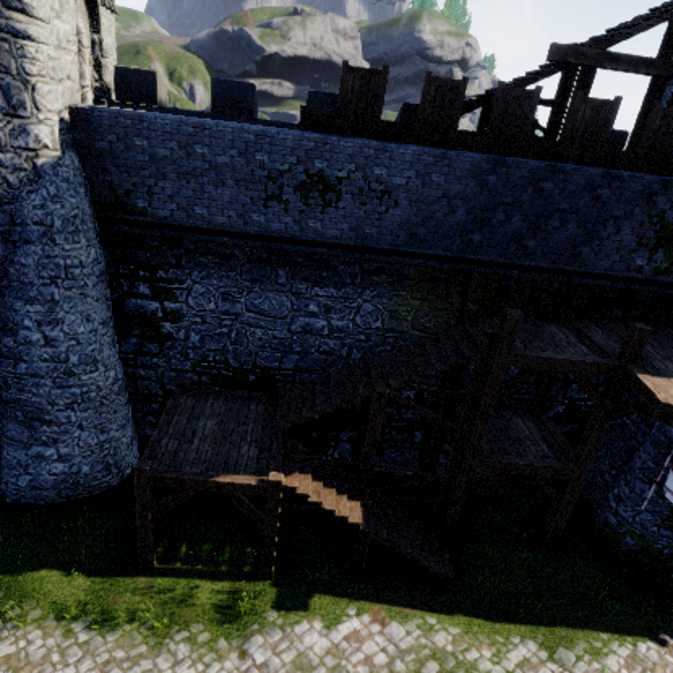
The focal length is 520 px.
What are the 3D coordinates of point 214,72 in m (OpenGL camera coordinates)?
(-18.62, 39.51, -80.53)

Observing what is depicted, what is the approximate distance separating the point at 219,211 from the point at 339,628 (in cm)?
1074

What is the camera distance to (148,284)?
49.2 ft

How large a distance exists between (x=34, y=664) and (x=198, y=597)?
3542mm

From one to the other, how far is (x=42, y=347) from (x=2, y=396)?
2.19m

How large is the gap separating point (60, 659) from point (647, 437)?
635 inches

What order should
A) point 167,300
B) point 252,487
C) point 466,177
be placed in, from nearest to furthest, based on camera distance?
point 252,487, point 466,177, point 167,300

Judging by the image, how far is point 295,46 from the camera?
8001cm

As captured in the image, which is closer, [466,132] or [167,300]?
[466,132]

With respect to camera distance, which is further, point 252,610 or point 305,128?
point 305,128

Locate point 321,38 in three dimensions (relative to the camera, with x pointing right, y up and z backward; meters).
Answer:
(-2.52, 44.74, -81.99)

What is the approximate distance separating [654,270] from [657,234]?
1.00 metres

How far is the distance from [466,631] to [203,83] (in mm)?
80000

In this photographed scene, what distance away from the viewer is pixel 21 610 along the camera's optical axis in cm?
1111

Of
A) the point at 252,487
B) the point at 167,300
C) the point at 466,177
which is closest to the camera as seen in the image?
the point at 252,487

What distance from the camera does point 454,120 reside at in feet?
46.2

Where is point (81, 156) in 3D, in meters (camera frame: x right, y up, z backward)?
(-6.45, 4.48, -13.12)

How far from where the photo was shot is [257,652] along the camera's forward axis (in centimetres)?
1078

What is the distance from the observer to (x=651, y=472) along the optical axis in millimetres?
14477

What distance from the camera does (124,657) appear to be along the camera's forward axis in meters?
10.4

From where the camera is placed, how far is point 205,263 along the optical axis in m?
14.8

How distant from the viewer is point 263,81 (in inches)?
3143

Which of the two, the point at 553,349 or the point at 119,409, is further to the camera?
the point at 119,409
